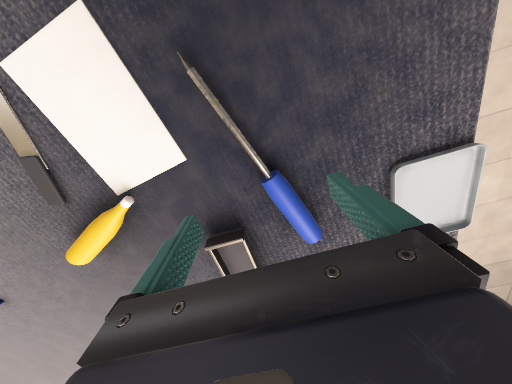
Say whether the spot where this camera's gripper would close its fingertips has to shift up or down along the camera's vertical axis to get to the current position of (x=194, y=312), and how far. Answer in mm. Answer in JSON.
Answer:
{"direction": "down", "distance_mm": 26}

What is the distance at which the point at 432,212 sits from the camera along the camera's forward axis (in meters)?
0.350

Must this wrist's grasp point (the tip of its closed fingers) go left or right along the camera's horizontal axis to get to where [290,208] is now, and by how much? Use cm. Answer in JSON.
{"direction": "right", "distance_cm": 5.2}

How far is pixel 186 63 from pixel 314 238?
0.327 metres

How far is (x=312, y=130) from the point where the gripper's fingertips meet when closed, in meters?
0.192

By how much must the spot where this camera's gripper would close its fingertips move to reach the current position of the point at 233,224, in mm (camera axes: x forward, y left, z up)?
(209, 49, -53)

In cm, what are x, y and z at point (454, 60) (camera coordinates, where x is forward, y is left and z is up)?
(25.1, -27.2, 18.0)

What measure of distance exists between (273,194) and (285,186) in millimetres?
23

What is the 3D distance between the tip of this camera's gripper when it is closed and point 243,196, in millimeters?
185

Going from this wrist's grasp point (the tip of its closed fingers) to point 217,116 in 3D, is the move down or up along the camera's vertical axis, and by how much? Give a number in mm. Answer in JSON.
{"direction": "up", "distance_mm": 126}

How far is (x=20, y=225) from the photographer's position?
357 mm

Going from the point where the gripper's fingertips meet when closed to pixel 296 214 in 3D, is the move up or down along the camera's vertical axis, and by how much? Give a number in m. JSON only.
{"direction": "down", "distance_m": 0.027}

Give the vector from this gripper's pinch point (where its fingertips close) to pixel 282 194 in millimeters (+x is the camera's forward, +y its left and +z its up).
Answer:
(138, -37, 7)

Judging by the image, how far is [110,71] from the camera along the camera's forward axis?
0.250m

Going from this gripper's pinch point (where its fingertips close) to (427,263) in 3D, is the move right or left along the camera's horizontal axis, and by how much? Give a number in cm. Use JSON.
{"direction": "right", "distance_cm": 4.0}

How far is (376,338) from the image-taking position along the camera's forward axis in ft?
0.123

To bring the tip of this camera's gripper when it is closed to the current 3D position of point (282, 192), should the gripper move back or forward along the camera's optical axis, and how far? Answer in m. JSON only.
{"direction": "forward", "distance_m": 0.137}

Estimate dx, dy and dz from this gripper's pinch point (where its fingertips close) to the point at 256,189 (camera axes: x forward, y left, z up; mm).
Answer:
(177, 4, 16)

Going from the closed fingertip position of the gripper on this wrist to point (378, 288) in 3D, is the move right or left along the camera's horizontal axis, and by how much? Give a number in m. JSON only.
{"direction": "right", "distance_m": 0.026}
